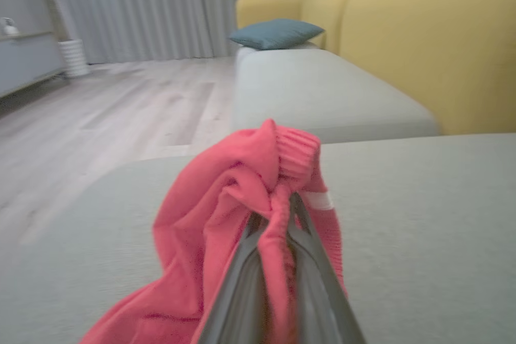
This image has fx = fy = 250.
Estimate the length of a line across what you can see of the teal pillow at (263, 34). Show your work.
True size ≈ 62.6 cm
Opposite edges: (230, 36), (321, 32)
Size in the image = √((321 - 230)² + (36 - 32)²) = 91 px
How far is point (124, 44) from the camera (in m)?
3.229
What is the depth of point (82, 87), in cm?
231.8
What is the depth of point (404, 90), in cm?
85.7
